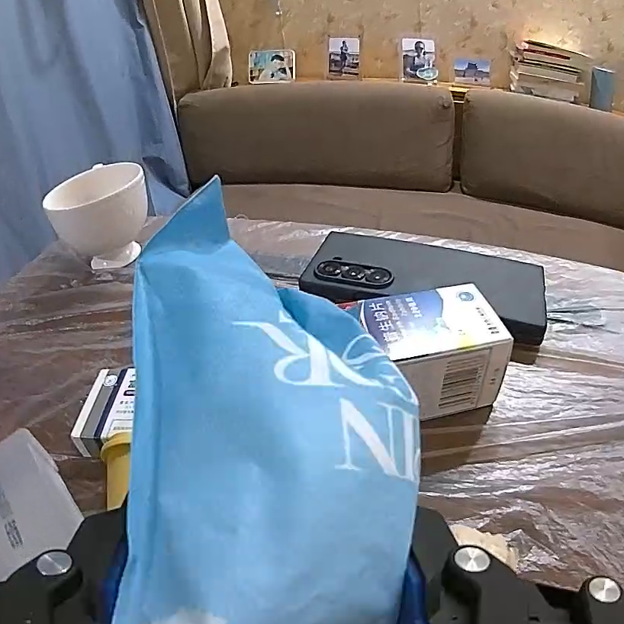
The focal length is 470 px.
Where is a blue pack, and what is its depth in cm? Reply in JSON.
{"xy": [275, 458], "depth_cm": 8.3}
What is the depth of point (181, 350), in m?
0.101
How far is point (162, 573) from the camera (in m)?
0.077
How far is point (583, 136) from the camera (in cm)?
101.6
